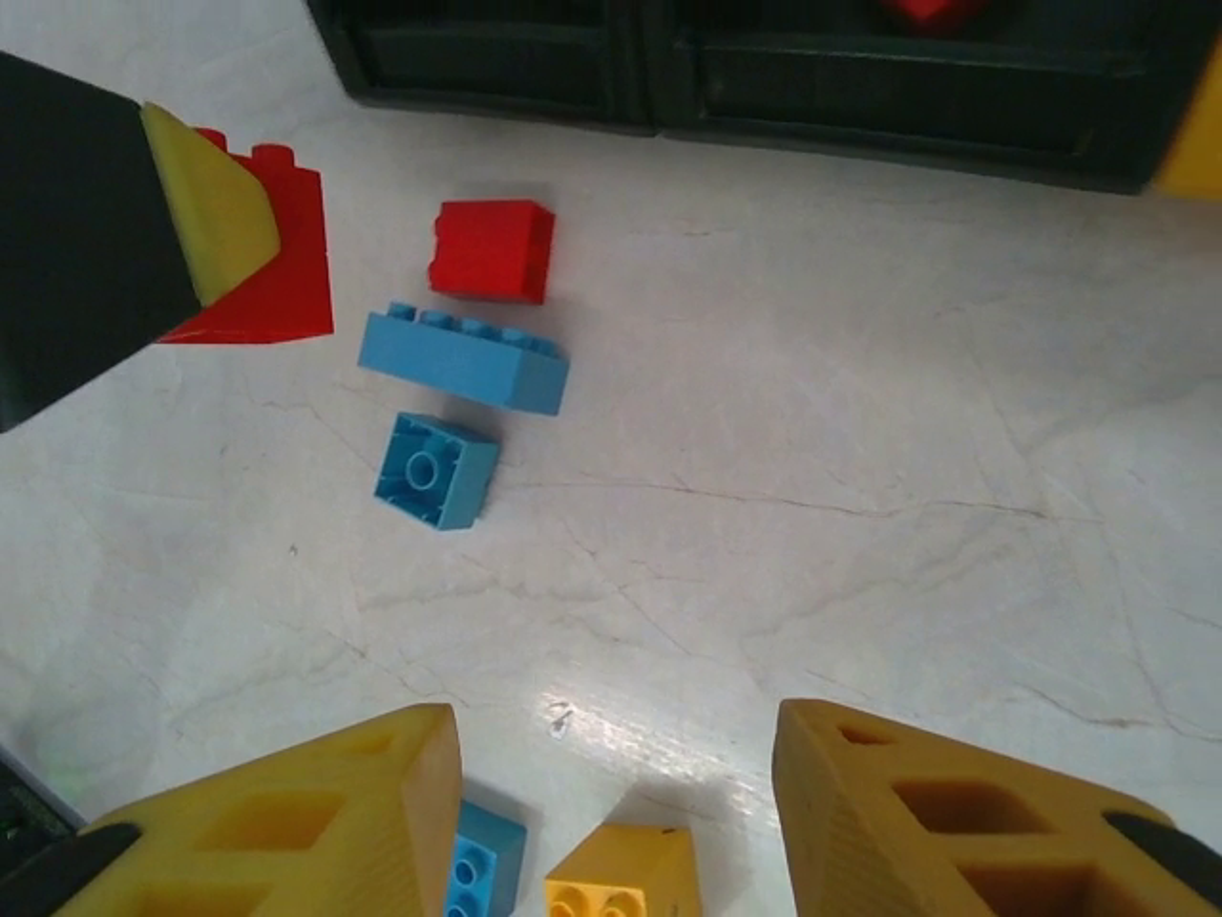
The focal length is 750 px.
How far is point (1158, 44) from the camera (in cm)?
14.0
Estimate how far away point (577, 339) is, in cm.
25.3
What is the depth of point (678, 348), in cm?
23.8
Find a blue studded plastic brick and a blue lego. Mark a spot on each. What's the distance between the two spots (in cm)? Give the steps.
Blue studded plastic brick: at (503, 367), depth ≈ 22.9 cm
Blue lego: at (489, 845), depth ≈ 24.6 cm
Offset across the image ≈ 15.6 cm
Depth offset = 24.6 - 22.9 = 1.7 cm
Distance = √(offset across the image² + depth offset²) = √(15.6² + 1.7²) = 15.7 cm
